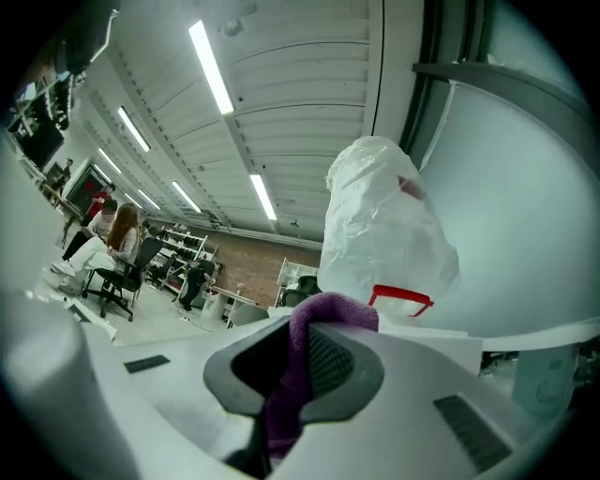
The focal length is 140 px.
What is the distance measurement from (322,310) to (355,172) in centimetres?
28.6

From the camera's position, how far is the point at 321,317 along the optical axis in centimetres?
9.4

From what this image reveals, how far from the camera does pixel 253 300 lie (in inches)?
128.67

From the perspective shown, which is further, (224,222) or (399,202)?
(224,222)

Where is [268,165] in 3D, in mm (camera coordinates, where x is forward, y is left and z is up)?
(2188, 547, 1360)

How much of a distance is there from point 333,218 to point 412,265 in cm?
16.7

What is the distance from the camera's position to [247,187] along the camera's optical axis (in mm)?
2793

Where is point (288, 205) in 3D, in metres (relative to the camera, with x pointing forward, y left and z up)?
(3.053, 0.278, 0.880)

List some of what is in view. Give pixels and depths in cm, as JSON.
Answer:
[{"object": "cloth", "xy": [297, 350], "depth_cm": 9.2}]

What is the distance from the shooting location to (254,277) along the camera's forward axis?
353.4cm

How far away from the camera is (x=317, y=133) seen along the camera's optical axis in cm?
155.8

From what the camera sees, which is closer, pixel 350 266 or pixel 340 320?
pixel 340 320

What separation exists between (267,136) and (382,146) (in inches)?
82.63

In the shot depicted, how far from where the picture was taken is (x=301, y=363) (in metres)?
0.091

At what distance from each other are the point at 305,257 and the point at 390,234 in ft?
11.361

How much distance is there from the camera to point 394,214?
201 millimetres

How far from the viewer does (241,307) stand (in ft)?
3.976

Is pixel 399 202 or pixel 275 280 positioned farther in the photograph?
pixel 275 280
